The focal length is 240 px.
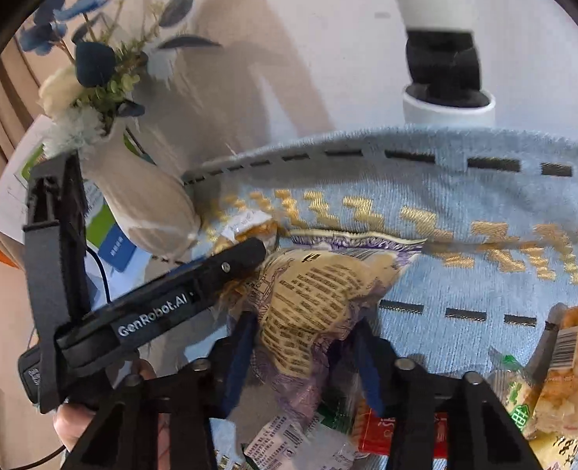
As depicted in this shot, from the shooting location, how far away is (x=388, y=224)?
0.130 m

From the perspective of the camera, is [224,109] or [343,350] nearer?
[343,350]

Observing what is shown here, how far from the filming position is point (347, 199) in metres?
0.146

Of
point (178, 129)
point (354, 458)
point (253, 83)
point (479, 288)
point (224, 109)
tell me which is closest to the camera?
point (354, 458)

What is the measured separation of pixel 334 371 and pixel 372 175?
109 mm

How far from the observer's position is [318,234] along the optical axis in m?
0.172

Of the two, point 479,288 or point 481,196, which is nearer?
point 481,196

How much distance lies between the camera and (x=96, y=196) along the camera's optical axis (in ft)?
0.904

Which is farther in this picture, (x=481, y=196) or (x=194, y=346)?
(x=194, y=346)

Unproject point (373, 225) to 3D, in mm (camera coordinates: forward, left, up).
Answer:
(138, -50, 6)

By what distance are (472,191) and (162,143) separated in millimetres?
358

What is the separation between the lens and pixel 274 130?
0.737 feet

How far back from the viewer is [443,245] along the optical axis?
121 millimetres

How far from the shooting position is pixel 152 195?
0.219 m

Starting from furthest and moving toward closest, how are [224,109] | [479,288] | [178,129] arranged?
[178,129] > [224,109] > [479,288]

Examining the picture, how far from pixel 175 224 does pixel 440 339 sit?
0.839 ft

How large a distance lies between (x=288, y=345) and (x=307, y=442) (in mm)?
62

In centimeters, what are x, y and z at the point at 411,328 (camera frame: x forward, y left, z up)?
(11.5, -6.8, -5.1)

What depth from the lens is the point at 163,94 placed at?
223 mm

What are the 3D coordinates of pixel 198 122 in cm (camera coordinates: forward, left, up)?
(24.8, 10.6, 13.3)

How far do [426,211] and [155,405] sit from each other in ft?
0.483

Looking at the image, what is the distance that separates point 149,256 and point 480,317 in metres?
0.385

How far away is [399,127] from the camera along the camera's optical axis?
9.0cm
